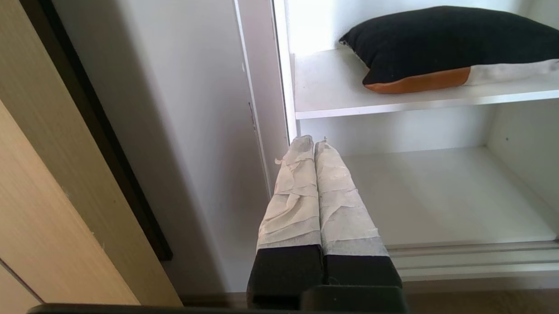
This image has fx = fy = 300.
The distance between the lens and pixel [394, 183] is 103 centimetres.
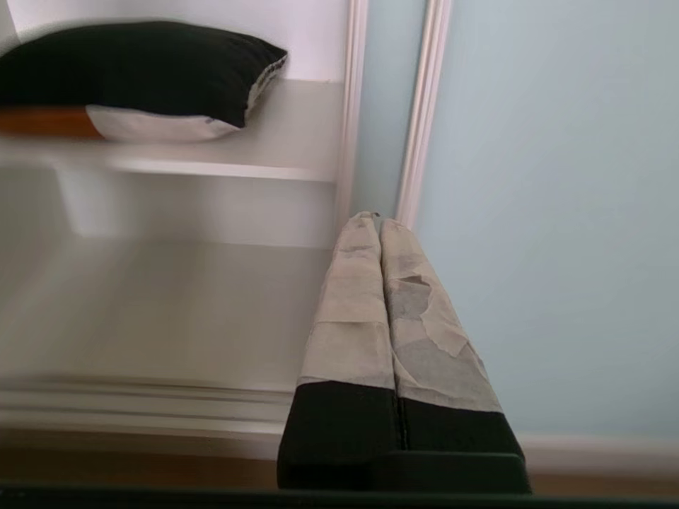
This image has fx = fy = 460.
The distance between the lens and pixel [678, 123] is 59 centimetres.
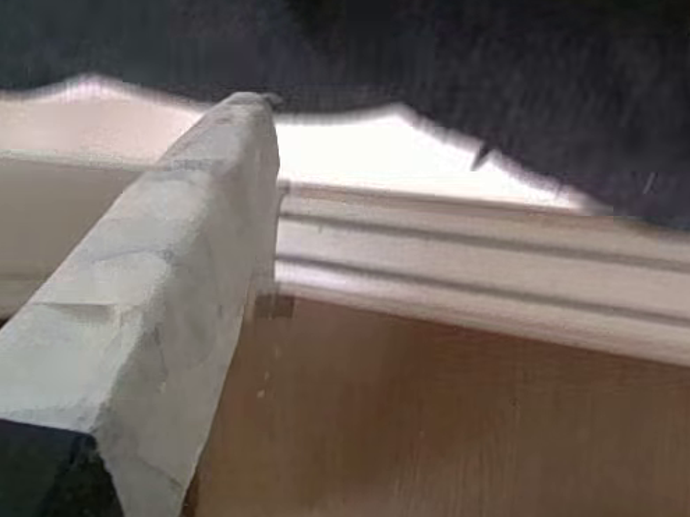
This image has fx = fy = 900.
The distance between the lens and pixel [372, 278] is 88 centimetres.
